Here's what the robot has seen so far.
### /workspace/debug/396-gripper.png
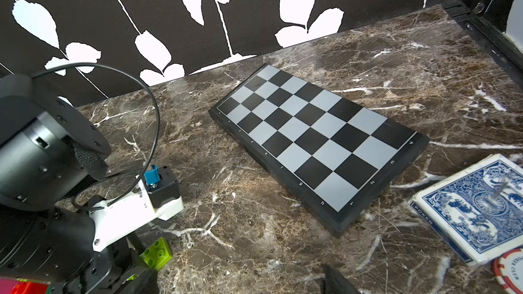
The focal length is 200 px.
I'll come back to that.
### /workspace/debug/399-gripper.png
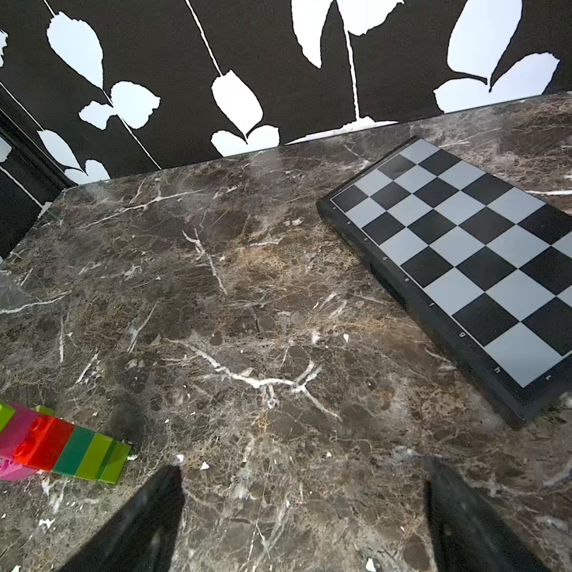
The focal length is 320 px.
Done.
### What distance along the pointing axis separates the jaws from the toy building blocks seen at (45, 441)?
99 mm.

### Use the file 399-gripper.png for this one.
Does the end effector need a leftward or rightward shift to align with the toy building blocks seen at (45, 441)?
Left.

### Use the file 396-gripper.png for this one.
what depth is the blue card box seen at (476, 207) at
188 mm.

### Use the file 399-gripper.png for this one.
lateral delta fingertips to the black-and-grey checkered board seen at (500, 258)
161 mm right.

